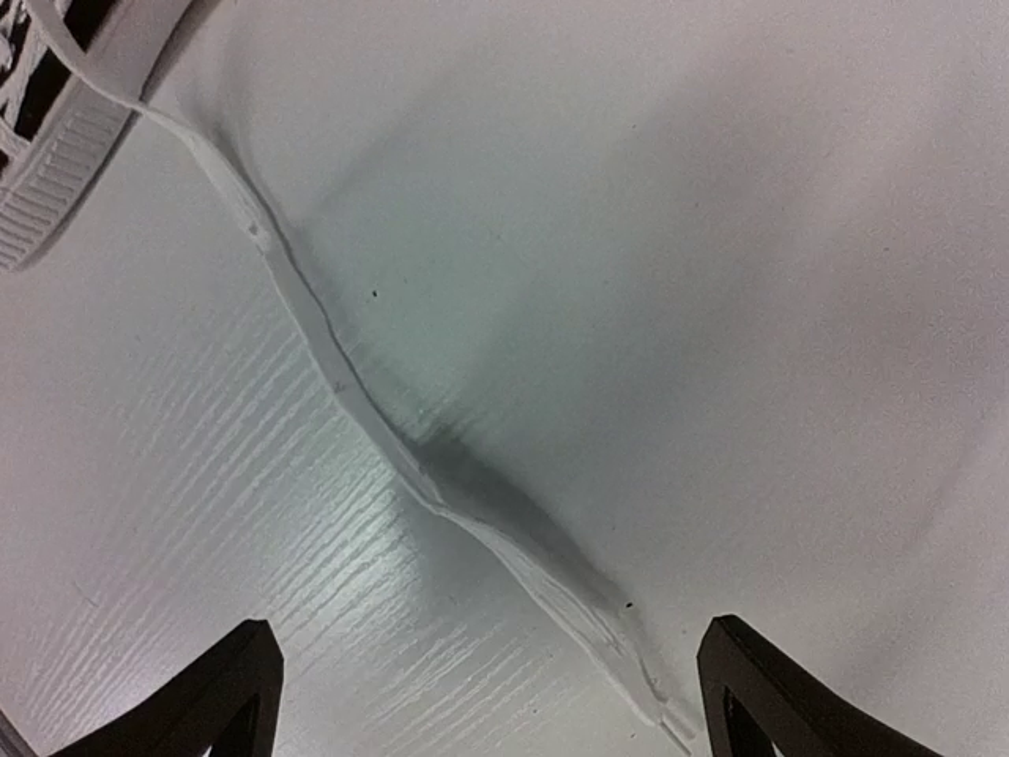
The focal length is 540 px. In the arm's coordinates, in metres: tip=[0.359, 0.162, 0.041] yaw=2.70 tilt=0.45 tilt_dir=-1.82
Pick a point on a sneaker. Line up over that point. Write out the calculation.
Sneaker: at (60, 130)
Spot straight below the gripper: (505, 570)
Error right in the image ≈ -0.138 m
Error up in the image ≈ 0.133 m
Image right, in the arm's axes = (cos(yaw), sin(yaw)) = (cos(2.70), sin(2.70)) = (-0.904, 0.427)
Image up, in the arm's axes = (-sin(yaw), cos(yaw)) = (-0.427, -0.904)
Move = error right × image right + error up × image up = -0.138 × (-0.904, 0.427) + 0.133 × (-0.427, -0.904) = (0.068, -0.179) m
Target = tip + move = (0.359, 0.162) + (0.068, -0.179) = (0.427, -0.017) m
Length of the move = √(0.068² + (-0.179)²) = 0.191 m
Lined up before the move (within 0.02 m)? 0.191 ≥ 0.02, so no
